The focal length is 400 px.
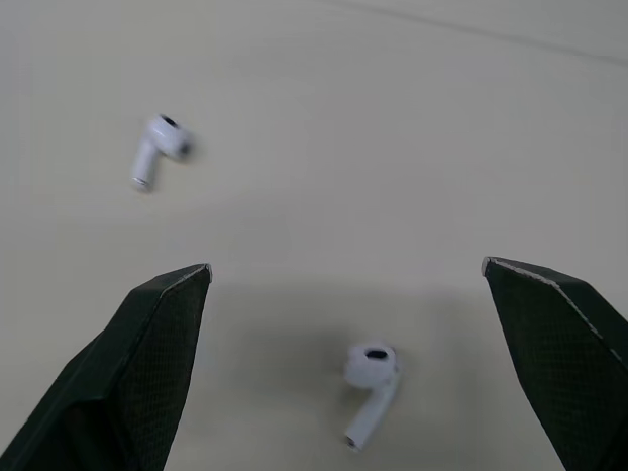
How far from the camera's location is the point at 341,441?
113mm

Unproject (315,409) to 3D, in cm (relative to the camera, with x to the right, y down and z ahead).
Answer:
(0.0, 5.2, 11.7)

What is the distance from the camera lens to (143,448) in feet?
0.210

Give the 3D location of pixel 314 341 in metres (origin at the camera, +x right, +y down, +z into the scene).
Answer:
(0.000, 0.034, 0.127)

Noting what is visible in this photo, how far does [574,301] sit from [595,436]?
0.071 ft

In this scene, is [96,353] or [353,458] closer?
[96,353]

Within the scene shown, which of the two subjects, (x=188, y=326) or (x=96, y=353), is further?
(x=188, y=326)

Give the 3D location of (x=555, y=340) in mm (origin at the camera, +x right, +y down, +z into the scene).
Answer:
(45, 20, 73)

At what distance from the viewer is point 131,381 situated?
0.200 feet

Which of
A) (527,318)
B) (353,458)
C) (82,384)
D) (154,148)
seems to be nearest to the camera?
(82,384)

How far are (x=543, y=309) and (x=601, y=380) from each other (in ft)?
0.058

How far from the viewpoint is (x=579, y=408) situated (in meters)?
0.066

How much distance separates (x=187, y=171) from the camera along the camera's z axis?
0.158 meters

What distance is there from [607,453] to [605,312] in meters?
0.022

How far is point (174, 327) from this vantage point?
7.8 cm

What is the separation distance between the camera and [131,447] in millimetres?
61

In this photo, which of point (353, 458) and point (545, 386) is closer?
point (545, 386)

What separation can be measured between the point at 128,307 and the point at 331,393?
72 millimetres

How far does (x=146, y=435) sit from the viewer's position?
0.065 metres

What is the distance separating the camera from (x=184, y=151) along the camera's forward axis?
16.2cm

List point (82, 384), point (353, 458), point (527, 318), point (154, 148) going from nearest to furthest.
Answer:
point (82, 384)
point (527, 318)
point (353, 458)
point (154, 148)
